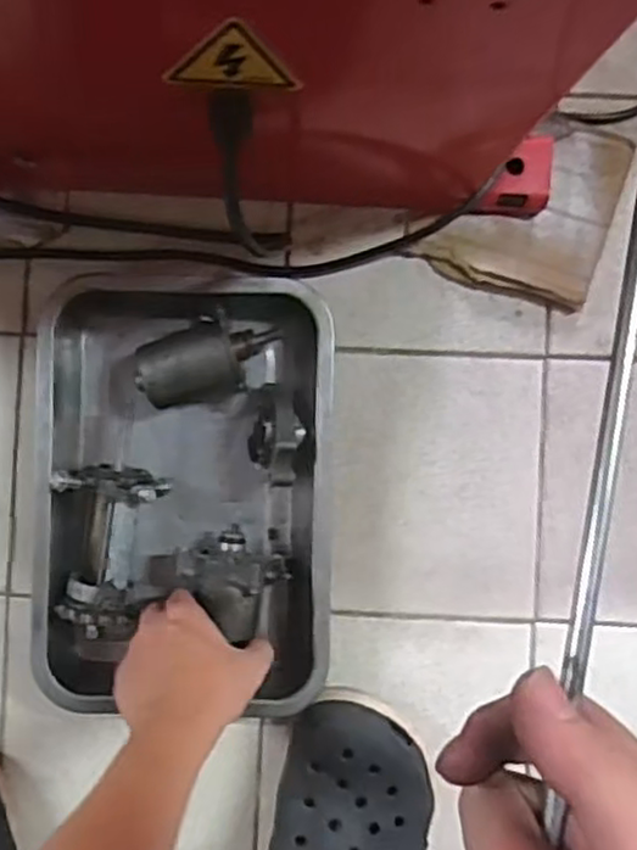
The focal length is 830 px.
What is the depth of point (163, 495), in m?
0.576
